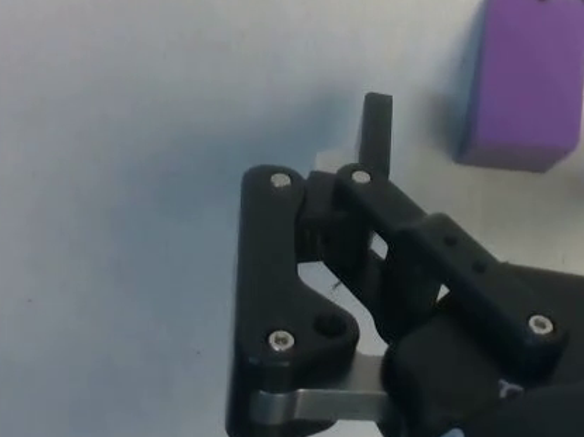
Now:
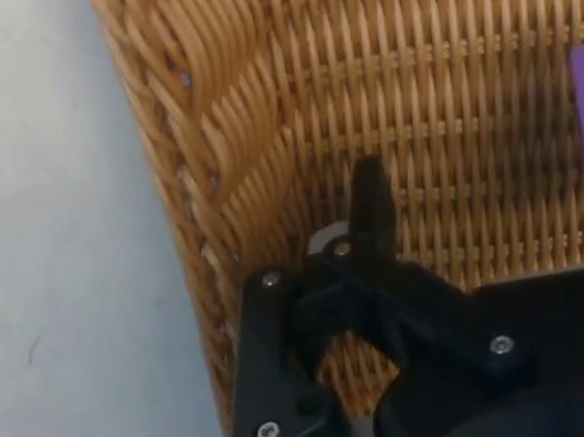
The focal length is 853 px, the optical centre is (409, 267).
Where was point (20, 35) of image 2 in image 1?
out of view
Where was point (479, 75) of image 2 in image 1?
out of view
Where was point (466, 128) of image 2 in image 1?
out of view
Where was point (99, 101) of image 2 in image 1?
out of view
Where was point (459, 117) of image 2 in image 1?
out of view
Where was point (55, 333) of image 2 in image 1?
out of view
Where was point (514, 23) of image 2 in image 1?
out of view
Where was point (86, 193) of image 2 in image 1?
out of view
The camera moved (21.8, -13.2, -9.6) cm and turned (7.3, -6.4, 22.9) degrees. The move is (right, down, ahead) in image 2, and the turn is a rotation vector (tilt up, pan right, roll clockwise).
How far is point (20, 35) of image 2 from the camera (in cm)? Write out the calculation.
Match in image 1: out of view, so can't triangulate
Depth by eye ≈ 26.0 cm
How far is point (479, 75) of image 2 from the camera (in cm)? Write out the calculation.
Match in image 1: out of view, so can't triangulate
Depth by eye ≈ 28.0 cm
